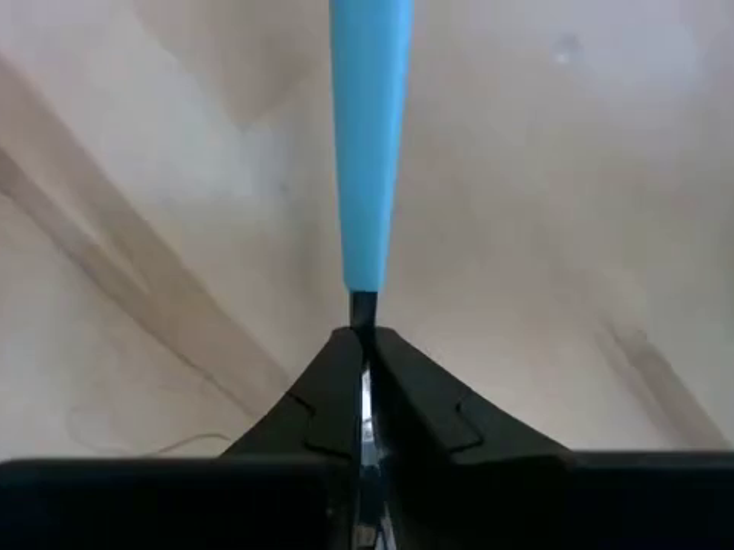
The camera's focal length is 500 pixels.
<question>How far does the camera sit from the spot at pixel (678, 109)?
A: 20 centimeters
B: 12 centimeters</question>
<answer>B</answer>
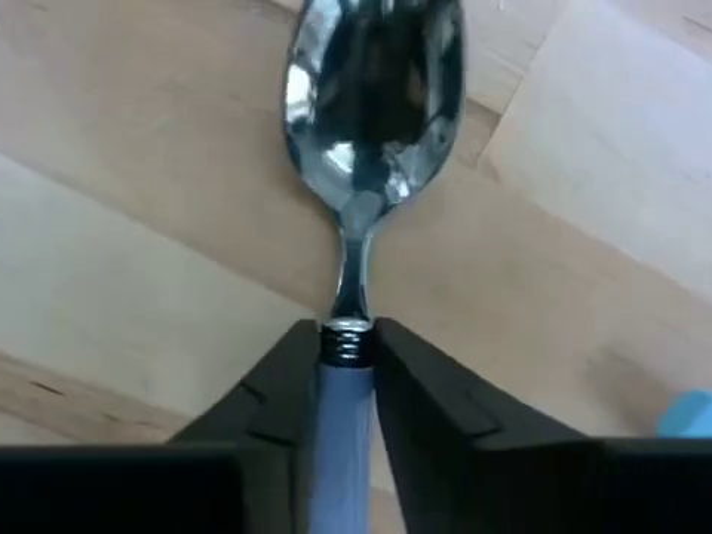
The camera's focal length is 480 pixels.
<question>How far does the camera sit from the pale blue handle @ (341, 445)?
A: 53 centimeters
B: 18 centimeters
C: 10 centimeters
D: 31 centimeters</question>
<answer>C</answer>
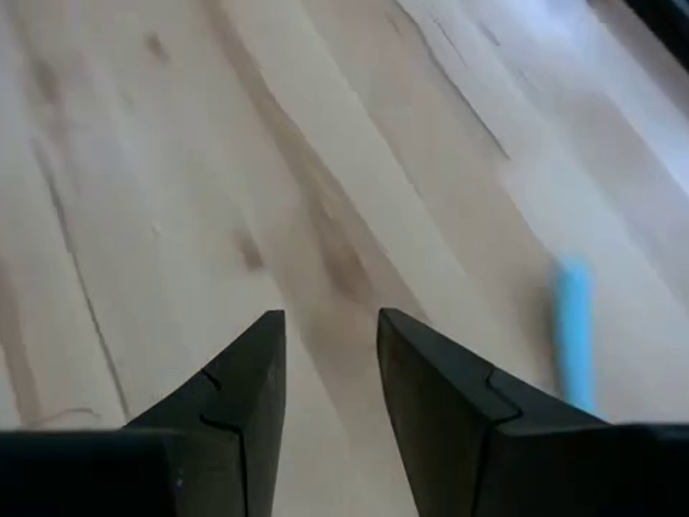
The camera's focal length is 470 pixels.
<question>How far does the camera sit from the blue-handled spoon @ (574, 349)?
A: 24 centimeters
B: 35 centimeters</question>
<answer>A</answer>
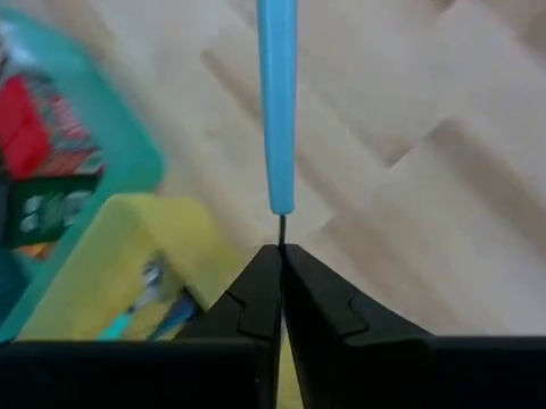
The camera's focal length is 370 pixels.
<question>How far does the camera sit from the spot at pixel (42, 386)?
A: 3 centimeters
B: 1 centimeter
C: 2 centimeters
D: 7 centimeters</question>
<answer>A</answer>
